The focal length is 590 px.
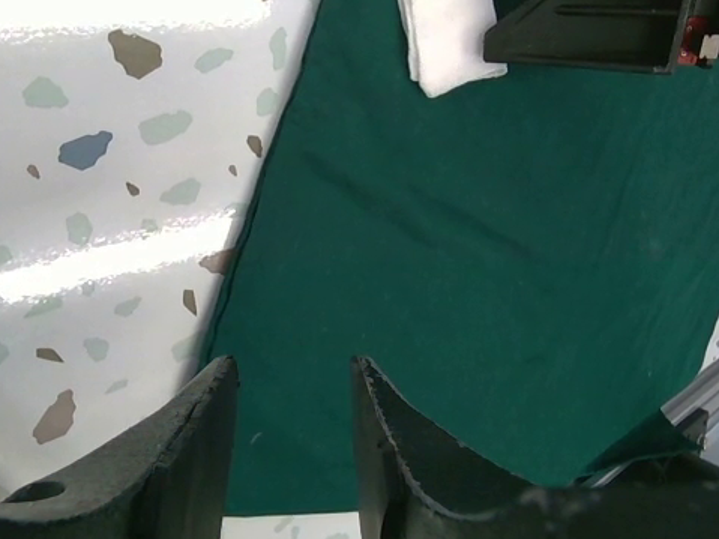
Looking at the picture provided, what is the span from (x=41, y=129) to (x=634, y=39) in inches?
9.49

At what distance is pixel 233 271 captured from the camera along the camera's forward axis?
24.7 cm

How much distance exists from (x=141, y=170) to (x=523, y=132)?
22.5 centimetres

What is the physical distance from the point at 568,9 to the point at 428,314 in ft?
0.552

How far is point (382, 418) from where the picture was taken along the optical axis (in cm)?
10.1

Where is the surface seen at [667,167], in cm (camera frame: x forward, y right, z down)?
(47.7, 24.4, -8.1)

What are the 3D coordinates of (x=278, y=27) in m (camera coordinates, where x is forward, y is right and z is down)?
(0.234, -0.033, -0.098)

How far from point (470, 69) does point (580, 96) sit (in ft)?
0.389

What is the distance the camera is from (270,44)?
234 millimetres

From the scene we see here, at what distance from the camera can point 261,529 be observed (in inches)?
11.96

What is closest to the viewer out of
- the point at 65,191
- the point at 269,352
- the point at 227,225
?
the point at 65,191

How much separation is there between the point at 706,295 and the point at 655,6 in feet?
1.466

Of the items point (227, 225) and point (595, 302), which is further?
point (595, 302)

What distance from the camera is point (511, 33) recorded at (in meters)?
0.271

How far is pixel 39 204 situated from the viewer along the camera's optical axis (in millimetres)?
194

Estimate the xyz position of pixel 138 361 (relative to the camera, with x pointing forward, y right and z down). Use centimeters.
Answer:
(23.3, -9.0, 3.7)

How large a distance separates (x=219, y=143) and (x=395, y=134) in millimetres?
91

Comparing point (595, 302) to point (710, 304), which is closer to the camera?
point (595, 302)

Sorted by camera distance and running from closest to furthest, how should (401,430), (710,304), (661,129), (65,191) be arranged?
1. (401,430)
2. (65,191)
3. (661,129)
4. (710,304)

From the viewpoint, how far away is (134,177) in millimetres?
213

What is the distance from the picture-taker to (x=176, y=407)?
0.342 feet

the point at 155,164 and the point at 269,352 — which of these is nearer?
the point at 155,164

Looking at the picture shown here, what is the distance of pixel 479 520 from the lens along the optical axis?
43mm
